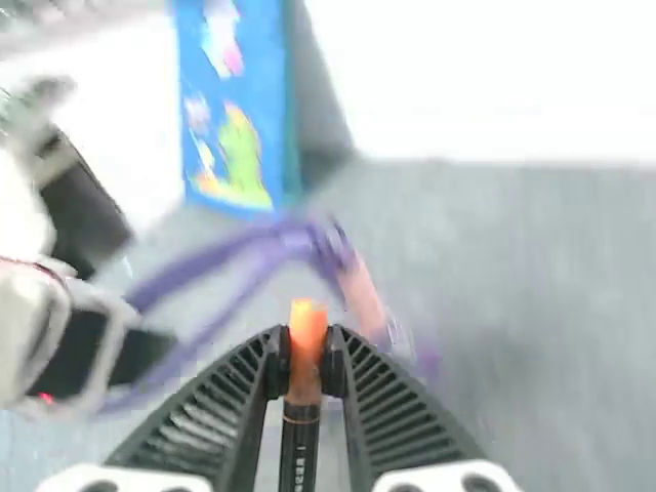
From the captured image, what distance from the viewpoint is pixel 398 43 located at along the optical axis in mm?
490

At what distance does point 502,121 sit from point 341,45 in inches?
7.83

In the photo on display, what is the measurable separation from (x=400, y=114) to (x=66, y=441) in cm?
48.7

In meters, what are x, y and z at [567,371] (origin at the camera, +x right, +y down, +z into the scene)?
(0.155, 0.084, 0.314)

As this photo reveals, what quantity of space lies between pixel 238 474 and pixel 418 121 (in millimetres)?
518

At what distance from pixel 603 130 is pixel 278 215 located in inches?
14.05

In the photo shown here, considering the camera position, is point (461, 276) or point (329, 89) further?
point (329, 89)

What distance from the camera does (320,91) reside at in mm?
594

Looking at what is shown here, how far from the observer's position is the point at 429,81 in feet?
1.653

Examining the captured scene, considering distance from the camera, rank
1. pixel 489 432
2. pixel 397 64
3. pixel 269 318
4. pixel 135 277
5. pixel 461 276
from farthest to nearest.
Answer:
1. pixel 135 277
2. pixel 397 64
3. pixel 269 318
4. pixel 461 276
5. pixel 489 432

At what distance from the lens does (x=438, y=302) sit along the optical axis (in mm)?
391

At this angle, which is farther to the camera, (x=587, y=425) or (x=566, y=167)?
(x=566, y=167)

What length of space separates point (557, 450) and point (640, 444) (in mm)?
46

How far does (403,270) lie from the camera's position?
1.410 feet

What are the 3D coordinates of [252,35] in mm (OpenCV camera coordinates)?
(-96, -237, 520)

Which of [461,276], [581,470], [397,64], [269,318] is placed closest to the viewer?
[581,470]

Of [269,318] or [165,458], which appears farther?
[269,318]

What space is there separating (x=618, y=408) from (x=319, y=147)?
0.478 m

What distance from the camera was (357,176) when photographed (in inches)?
22.14

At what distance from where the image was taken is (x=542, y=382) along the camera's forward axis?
12.33 inches

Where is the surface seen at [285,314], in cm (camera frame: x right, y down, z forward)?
(-5.0, 6.5, 44.3)

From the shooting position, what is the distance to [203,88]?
0.591m

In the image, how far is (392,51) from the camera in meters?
0.501
